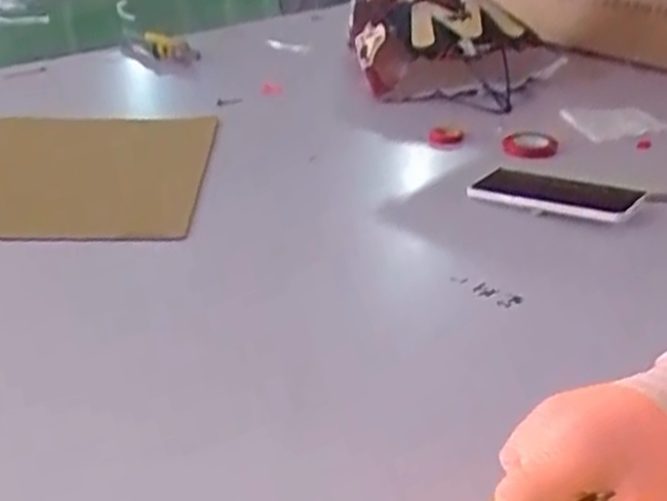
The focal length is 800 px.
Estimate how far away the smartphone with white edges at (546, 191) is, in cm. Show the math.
Edges: (474, 182), (635, 208)
True size ≈ 16.2 cm
Apparent size = √((635 - 474)² + (208 - 182)²) = 163 px
Depth = focal length × true size / apparent size = 800 × 16.2 / 163 = 79.5 cm
